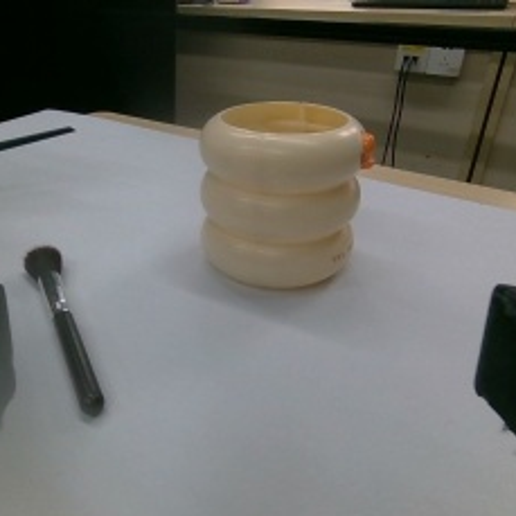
camera frame: the location of the holder at pixel <280, 192> relative to the brush at pixel <66, 327>, as left/right, up/down, forward/back distances?
right 12 centimeters, then up 8 centimeters, then forward 1 centimeter
If the fingers spread to 15 centimeters, is the holder at pixel <280, 192> too wide for them?
no
